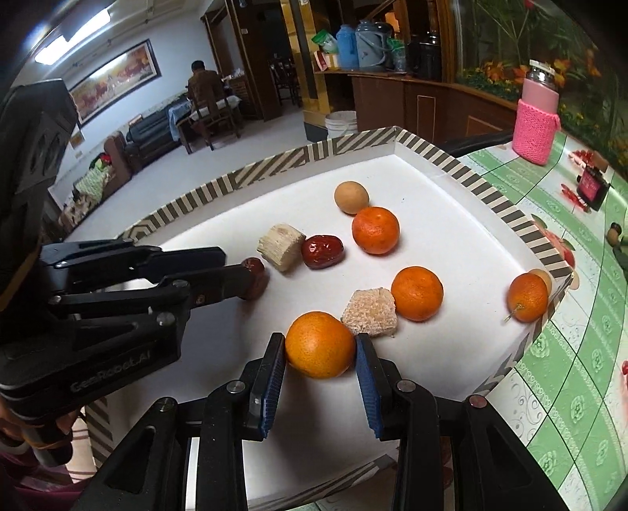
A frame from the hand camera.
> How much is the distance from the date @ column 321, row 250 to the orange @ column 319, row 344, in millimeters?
about 69 mm
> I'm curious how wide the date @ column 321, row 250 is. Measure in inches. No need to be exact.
about 1 in
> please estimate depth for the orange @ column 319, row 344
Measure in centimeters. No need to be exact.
about 10 cm
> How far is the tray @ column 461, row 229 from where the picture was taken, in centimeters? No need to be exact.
about 17 cm
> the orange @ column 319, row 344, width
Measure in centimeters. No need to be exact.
about 3 cm
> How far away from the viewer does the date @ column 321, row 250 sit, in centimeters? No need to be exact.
about 15 cm
